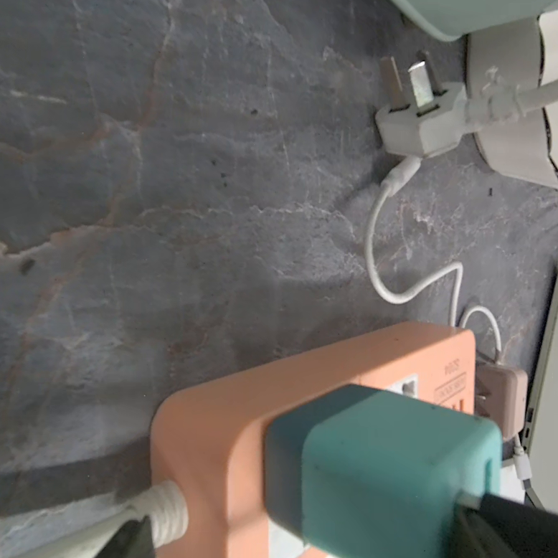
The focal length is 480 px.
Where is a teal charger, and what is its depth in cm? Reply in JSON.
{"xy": [371, 457], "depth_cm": 10.1}
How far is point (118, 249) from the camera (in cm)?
12.1
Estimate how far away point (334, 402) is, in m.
0.13
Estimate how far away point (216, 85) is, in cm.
14.2
